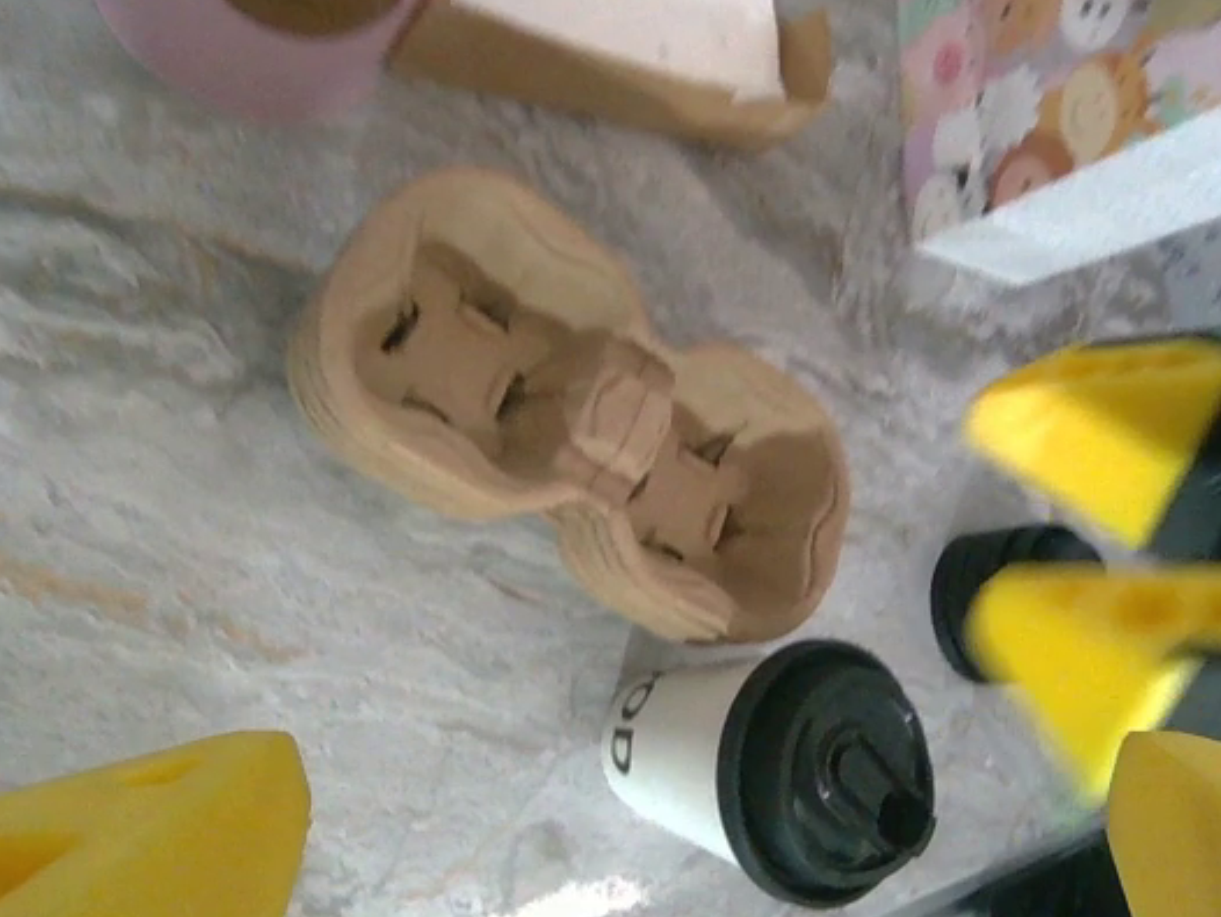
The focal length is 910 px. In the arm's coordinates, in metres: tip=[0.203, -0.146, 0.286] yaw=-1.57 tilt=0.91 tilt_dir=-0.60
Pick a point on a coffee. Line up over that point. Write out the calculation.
Coffee: pixel (771, 767)
Going straight down, the gripper lands at: (238, 709)
Gap right in the picture ≈ 0.138 m
Gap up in the picture ≈ -0.016 m
Picture right, in the arm's axes = (cos(yaw), sin(yaw)) = (cos(-1.57), sin(-1.57)) = (0.001, -1.000)
Picture up, in the arm's axes = (-sin(yaw), cos(yaw)) = (1.000, 0.001)
Move = gap right × picture right + gap up × picture up = 0.138 × (0.001, -1.000) + (-0.016) × (1.000, 0.001) = (-0.016, -0.138) m
Target = tip + move = (0.203, -0.146) + (-0.016, -0.138) = (0.187, -0.284) m
Distance to move = √((-0.016)² + (-0.138)²) = 0.139 m
Already lined up (within 0.02 m)? 0.139 ≥ 0.02, so no
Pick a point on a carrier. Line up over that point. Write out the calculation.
Carrier: pixel (562, 430)
Going straight down, the gripper lands at: (238, 709)
Gap right in the picture ≈ 0.081 m
Gap up in the picture ≈ 0.095 m
Picture right, in the arm's axes = (cos(yaw), sin(yaw)) = (cos(-1.57), sin(-1.57)) = (0.001, -1.000)
Picture up, in the arm's axes = (-sin(yaw), cos(yaw)) = (1.000, 0.001)
Move = gap right × picture right + gap up × picture up = 0.081 × (0.001, -1.000) + 0.095 × (1.000, 0.001) = (0.095, -0.081) m
Target = tip + move = (0.203, -0.146) + (0.095, -0.081) = (0.298, -0.227) m
Distance to move = √(0.095² + (-0.081)²) = 0.125 m
Already lined up (within 0.02 m)? 0.125 ≥ 0.02, so no
